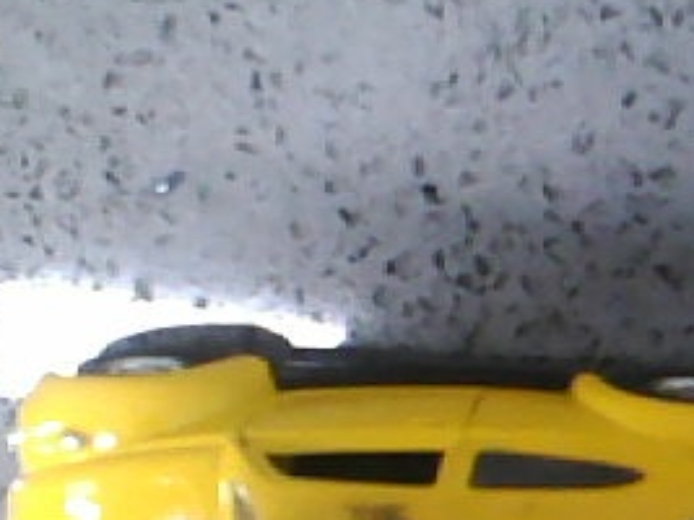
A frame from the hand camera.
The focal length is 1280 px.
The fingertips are 0.053 metres off the floor.
